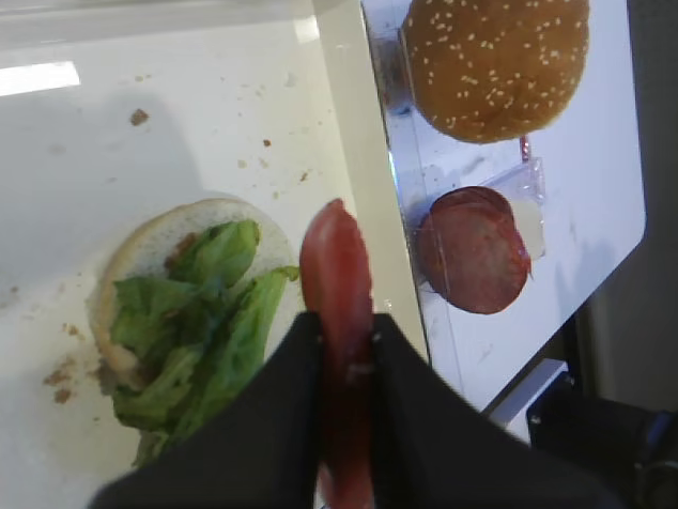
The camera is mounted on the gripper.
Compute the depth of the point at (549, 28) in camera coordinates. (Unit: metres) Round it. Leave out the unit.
0.23
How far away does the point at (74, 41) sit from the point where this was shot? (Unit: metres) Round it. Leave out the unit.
0.19
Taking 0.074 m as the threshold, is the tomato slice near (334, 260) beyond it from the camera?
yes
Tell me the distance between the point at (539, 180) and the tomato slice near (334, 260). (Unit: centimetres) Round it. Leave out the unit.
36
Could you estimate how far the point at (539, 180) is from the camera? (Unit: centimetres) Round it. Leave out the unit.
42
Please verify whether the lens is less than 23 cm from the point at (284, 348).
yes
